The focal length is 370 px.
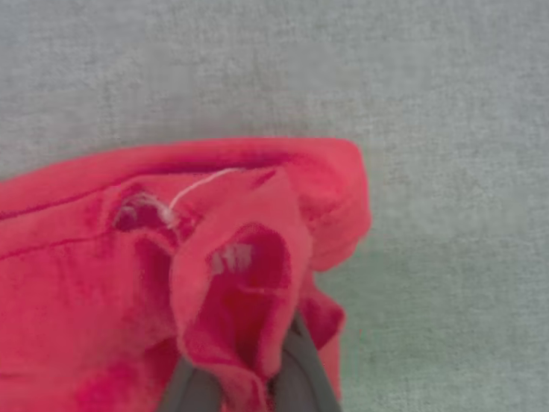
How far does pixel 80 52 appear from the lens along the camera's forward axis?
0.473 feet

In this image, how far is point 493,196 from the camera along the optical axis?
0.490 feet

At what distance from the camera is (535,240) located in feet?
0.486

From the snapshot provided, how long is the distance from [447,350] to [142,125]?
0.472 feet

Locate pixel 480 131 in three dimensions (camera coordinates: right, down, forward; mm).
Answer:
(81, -29, 153)

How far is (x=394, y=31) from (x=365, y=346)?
0.125m

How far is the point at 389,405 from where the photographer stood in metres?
0.136

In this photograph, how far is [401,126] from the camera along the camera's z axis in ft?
0.494

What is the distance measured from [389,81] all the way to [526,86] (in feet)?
0.183

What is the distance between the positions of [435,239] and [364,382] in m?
0.060

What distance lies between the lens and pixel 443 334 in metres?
0.140

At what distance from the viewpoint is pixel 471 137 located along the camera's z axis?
0.499 ft

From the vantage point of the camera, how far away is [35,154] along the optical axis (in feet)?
0.450

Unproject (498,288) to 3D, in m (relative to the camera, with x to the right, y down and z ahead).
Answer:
(0.084, 0.031, 0.144)

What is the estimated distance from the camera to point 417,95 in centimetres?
15.3

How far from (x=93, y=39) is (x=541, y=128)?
0.604 ft

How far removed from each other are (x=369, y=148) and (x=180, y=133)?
74 mm

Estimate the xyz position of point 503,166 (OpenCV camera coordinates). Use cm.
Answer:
(8.9, -1.5, 15.1)
